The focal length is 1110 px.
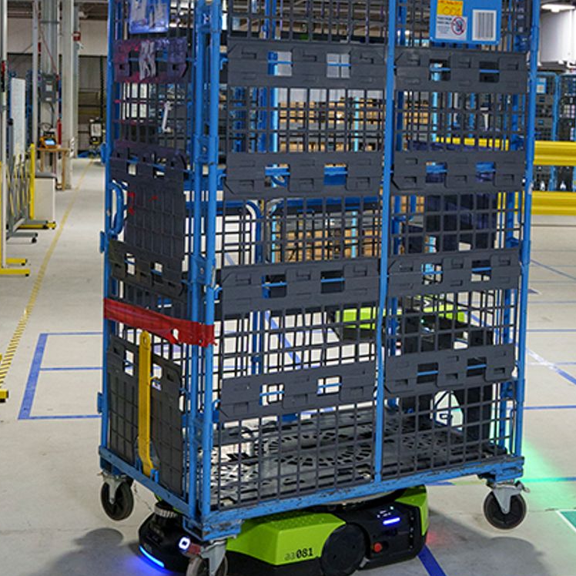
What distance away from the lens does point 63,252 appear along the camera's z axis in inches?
652

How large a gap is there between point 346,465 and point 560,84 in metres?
22.6

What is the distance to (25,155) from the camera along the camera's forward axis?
65.5 feet

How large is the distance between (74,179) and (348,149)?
2598 centimetres

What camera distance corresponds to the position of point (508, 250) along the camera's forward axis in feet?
19.0

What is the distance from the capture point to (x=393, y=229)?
6.12 m

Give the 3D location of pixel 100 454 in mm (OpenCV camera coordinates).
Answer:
(-1017, 904, 6036)

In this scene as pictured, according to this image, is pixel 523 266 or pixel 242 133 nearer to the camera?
pixel 242 133

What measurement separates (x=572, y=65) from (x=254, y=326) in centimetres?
2940

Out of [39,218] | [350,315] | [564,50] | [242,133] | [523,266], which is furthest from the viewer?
[564,50]

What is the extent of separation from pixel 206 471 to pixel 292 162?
4.75 feet

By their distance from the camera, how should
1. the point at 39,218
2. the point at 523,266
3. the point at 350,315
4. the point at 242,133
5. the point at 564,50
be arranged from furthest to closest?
1. the point at 564,50
2. the point at 39,218
3. the point at 350,315
4. the point at 523,266
5. the point at 242,133

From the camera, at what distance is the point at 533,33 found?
5.74 meters

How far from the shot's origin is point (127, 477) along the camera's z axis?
5955 mm

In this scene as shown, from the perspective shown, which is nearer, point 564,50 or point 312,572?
point 312,572

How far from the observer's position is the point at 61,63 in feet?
97.0

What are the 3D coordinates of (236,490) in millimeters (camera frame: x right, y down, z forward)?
(-241, 952, 5241)

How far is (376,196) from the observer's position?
5364 mm

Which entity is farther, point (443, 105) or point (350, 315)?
point (350, 315)

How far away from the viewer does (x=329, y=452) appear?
5719mm

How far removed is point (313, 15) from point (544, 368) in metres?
5.61

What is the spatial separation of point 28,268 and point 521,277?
9946 mm

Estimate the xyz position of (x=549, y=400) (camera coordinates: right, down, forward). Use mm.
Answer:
(2114, 906, 8954)
